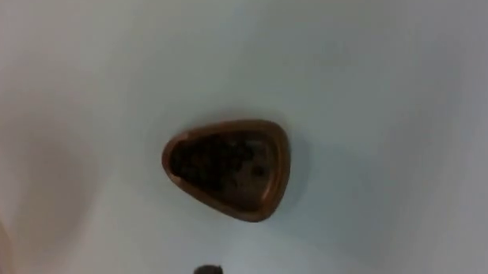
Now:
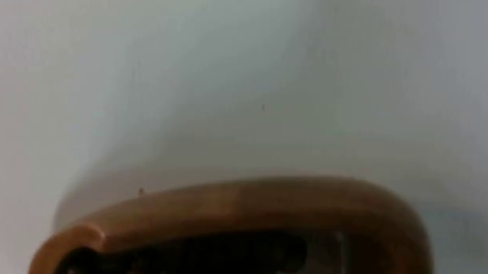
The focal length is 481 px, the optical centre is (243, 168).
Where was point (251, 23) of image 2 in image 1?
[242, 74]
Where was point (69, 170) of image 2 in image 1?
[181, 119]
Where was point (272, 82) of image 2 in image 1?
[248, 92]
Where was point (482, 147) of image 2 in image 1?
[318, 115]
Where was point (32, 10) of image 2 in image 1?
[175, 69]
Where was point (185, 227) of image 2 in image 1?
[218, 127]
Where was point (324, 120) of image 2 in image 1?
[265, 105]
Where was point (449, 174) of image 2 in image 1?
[307, 124]
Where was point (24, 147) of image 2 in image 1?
[167, 111]
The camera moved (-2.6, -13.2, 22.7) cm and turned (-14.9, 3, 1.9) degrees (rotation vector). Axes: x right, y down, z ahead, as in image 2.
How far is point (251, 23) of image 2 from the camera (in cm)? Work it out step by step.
In image 1: (242, 74)
Lens distortion: small
With the camera's turn undone = (242, 74) rotated by (14.9, -3, -1.9) degrees = (210, -66)
Parallax in y = -66 − 23 = -89 px
Pixels from centre = -66 − 168 = -234 px
Depth = (focal length × move down − pixels from centre × move ahead) ÷ parallax = (481 × (-13.2) − (-234) × 22.7) ÷ (-89) = (-6349.2 − (-5311.8)) ÷ (-89) = -1037.4 ÷ (-89) = 11.7 cm
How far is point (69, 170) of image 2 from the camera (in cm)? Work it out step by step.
In image 1: (181, 119)
Lens distortion: small
With the camera's turn undone = (181, 119) rotated by (14.9, -3, -1.9) degrees = (146, -12)
Parallax in y = -12 − 170 = -182 px
Pixels from centre = -12 − 168 = -180 px
Depth = (focal length × move down − pixels from centre × move ahead) ÷ parallax = (481 × (-13.2) − (-180) × 22.7) ÷ (-182) = (-6349.2 − (-4086)) ÷ (-182) = -2263.2 ÷ (-182) = 12.4 cm
